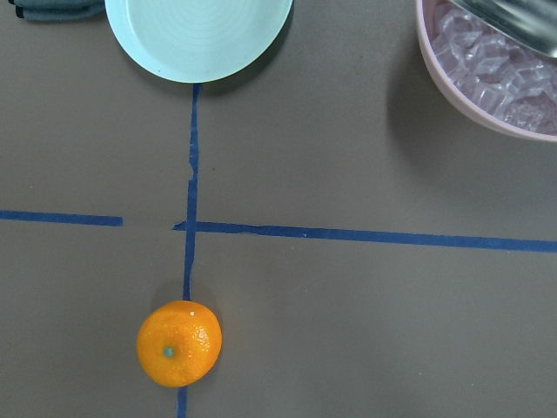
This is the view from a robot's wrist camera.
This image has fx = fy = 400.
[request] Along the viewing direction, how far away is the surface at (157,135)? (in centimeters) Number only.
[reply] 40.5
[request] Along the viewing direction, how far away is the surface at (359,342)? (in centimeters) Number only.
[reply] 37.8
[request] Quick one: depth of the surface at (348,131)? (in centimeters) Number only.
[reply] 37.7
